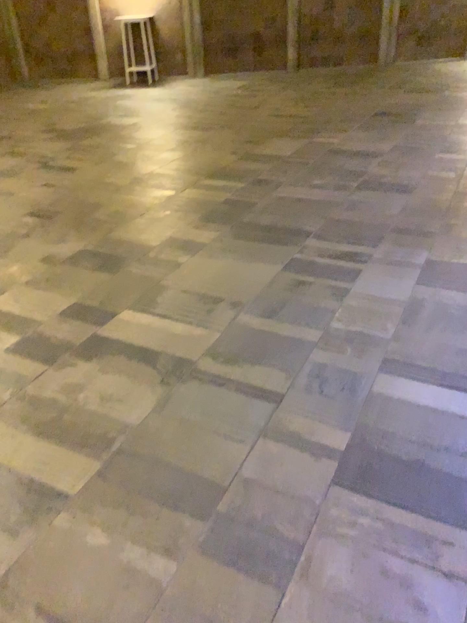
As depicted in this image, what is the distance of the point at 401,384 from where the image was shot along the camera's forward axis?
2168 millimetres

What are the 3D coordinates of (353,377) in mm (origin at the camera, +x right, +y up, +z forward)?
(518, -312, 2227)

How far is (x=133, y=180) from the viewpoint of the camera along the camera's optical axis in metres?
4.93

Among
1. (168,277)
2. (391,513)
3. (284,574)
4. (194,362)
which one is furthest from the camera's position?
(168,277)

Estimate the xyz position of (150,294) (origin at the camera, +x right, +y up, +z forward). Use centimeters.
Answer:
(-46, 6, 294)

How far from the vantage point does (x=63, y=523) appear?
164 cm

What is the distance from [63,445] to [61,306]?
3.61 feet

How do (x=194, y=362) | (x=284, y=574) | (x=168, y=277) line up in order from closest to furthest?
1. (x=284, y=574)
2. (x=194, y=362)
3. (x=168, y=277)

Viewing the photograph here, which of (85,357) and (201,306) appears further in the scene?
(201,306)

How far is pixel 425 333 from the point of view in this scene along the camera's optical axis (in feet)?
8.14

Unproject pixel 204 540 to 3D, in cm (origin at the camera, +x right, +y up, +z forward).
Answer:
(-9, -72, 157)

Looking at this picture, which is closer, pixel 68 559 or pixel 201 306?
pixel 68 559

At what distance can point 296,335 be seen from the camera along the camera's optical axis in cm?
251

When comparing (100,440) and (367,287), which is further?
(367,287)

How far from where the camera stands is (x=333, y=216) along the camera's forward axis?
387 centimetres

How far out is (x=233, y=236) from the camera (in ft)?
11.9

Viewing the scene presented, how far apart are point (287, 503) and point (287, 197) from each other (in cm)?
304

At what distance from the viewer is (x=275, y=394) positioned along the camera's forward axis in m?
2.15

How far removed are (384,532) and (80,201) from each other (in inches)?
147

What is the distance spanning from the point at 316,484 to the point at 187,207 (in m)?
2.91

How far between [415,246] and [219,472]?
2.23m

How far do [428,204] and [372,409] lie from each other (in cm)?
250

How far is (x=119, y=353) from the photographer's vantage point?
2.45 metres
